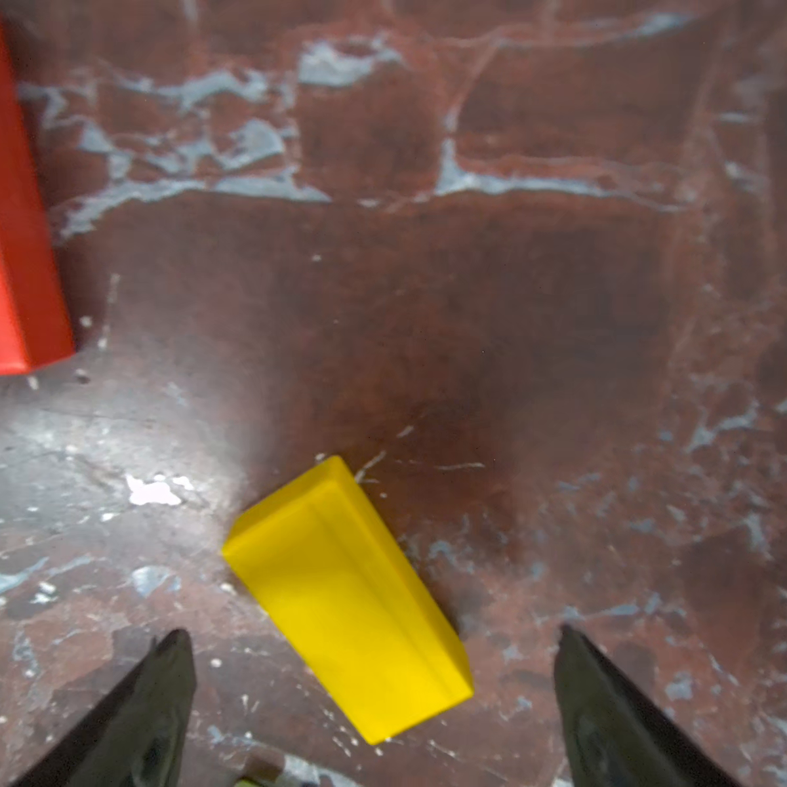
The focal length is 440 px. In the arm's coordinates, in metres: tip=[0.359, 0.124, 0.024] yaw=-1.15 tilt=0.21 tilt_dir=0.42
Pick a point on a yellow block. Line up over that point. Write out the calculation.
Yellow block: pixel (349, 599)
Spot straight below the gripper: (374, 638)
Error right in the picture ≈ -0.005 m
Error up in the picture ≈ 0.010 m
Picture right, in the arm's axes = (cos(yaw), sin(yaw)) = (cos(-1.15), sin(-1.15)) = (0.408, -0.913)
Picture up, in the arm's axes = (-sin(yaw), cos(yaw)) = (0.913, 0.408)
Move = error right × picture right + error up × picture up = -0.005 × (0.408, -0.913) + 0.010 × (0.913, 0.408) = (0.007, 0.009) m
New position = tip + move = (0.359, 0.124) + (0.007, 0.009) = (0.366, 0.133) m
Length of the move = √(0.007² + 0.009²) = 0.011 m
Already lined up (within 0.02 m)? 0.011 < 0.02, so yes
